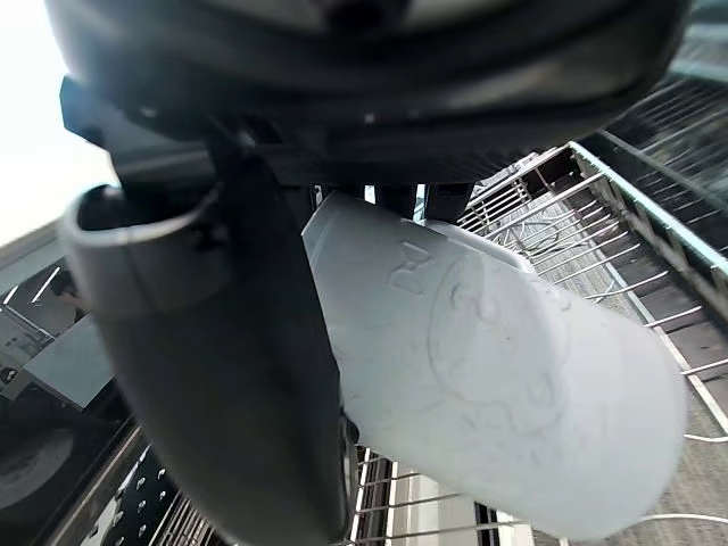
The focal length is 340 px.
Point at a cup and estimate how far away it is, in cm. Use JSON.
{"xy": [501, 388], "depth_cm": 8.0}
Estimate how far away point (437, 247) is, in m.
0.087
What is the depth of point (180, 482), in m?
0.065
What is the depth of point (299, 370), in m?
0.061
